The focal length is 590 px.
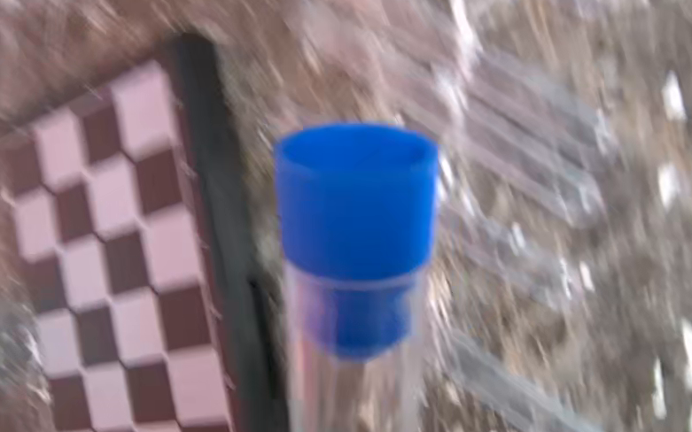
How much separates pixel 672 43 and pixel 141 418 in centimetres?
28.1

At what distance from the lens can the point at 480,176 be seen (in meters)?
0.246

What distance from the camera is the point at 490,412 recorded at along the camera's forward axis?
24.5 centimetres

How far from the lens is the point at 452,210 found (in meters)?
0.252

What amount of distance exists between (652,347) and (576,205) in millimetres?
56

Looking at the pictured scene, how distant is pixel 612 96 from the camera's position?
0.223m

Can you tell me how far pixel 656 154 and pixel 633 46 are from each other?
37 millimetres

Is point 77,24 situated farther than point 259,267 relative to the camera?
Yes

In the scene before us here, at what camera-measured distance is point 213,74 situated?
0.299 meters

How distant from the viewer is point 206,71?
29.4 cm

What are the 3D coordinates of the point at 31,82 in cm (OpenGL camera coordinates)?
(-19.6, 7.6, -37.6)

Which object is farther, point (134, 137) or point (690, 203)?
point (134, 137)

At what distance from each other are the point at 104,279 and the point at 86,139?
0.069m

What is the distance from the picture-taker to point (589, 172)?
22.7 centimetres

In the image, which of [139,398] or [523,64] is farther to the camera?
[139,398]

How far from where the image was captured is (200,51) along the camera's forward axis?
0.965 feet

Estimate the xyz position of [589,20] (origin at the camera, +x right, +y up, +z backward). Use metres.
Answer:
(0.090, 0.067, -0.227)

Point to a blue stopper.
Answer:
[355,208]
